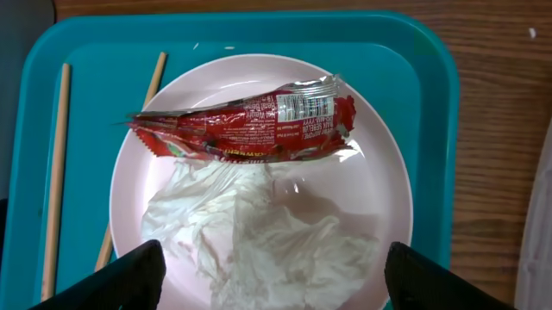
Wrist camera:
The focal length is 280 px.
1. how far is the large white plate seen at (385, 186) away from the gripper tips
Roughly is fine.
10 cm
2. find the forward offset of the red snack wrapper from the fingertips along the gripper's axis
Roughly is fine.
8 cm
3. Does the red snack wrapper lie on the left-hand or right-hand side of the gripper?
left
